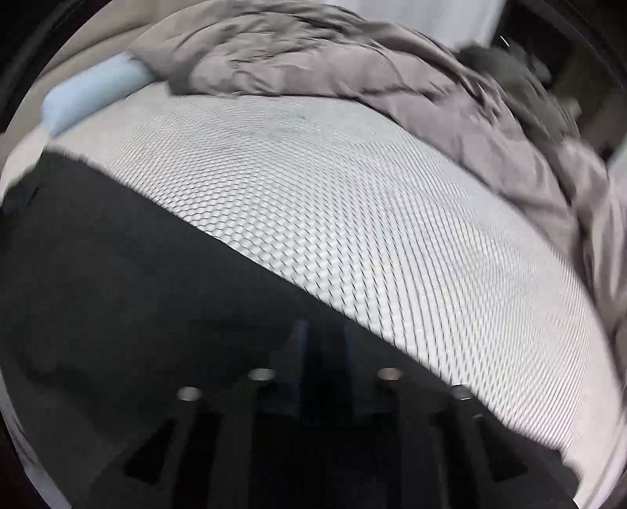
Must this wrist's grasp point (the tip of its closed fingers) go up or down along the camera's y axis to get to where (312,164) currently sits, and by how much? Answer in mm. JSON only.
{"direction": "up", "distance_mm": 153}

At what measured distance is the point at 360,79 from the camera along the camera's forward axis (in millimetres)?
405

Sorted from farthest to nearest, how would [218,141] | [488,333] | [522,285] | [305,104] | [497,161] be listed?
[305,104] → [497,161] → [218,141] → [522,285] → [488,333]

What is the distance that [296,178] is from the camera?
234 millimetres

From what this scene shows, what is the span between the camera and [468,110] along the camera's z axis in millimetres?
352

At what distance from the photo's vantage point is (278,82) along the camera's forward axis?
1.346 feet

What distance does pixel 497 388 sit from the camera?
136 millimetres

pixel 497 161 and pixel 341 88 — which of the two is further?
pixel 341 88

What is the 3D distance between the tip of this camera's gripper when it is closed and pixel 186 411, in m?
0.083

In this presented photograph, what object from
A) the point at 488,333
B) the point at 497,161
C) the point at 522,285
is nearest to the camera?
the point at 488,333

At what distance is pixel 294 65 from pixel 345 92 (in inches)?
5.46

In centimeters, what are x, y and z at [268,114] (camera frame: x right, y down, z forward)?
(-8.8, -26.1, 34.5)

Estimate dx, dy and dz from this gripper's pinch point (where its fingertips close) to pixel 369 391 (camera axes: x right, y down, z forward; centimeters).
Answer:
(1.6, 0.7, -5.4)

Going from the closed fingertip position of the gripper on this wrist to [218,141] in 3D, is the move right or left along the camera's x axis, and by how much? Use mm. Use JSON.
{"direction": "left", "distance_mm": 136}

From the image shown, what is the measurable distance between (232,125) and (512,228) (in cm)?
45.2

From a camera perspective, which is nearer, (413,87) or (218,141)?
(218,141)

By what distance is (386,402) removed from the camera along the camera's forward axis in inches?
2.74

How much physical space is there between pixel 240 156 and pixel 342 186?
0.125 m

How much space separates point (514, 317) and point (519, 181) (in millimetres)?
307

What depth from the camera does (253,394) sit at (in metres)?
0.071

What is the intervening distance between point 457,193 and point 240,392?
0.341 m

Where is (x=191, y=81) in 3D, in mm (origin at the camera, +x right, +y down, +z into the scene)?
(-307, -445, 386)

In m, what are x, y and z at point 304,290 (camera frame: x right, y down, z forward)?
(-0.011, 0.015, 0.163)

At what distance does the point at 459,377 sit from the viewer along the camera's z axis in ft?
0.458

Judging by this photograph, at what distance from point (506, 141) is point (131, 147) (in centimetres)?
65.4

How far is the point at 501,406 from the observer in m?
0.127

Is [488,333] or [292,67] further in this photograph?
[292,67]
